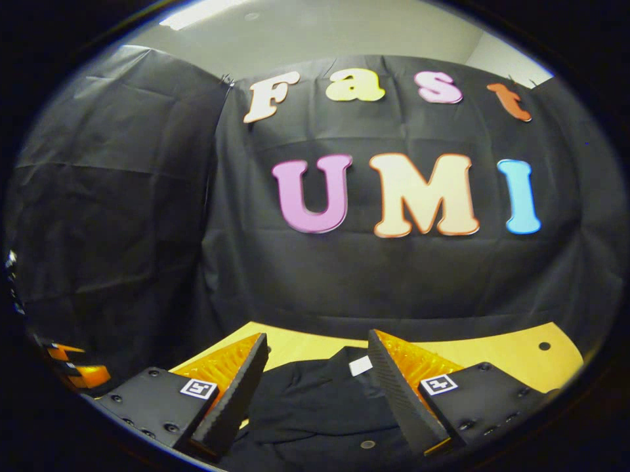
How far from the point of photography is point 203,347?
729 mm

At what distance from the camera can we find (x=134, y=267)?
0.497 meters

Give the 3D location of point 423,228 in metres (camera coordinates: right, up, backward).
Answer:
(0.346, 0.035, -0.631)

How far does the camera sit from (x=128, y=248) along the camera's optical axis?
481 mm

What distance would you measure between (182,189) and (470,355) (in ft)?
3.631

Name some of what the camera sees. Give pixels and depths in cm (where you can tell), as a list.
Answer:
- small white label (360, 366): 39.5 cm
- black cloth wall (113, 216)

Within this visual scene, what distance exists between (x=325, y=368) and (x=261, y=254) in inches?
21.22

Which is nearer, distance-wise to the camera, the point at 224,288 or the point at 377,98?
the point at 377,98

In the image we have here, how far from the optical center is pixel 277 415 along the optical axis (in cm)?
24.1

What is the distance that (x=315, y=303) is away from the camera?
764 mm

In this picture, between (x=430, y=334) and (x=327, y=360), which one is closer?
(x=327, y=360)

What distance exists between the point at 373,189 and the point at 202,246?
696mm

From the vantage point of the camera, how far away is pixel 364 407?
0.261 m

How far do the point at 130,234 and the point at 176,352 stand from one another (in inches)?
20.81

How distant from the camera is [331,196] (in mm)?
718

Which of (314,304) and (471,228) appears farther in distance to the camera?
(314,304)

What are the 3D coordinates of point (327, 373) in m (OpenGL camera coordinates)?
(0.030, -0.338, -0.382)

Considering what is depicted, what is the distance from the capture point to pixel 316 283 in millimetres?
758
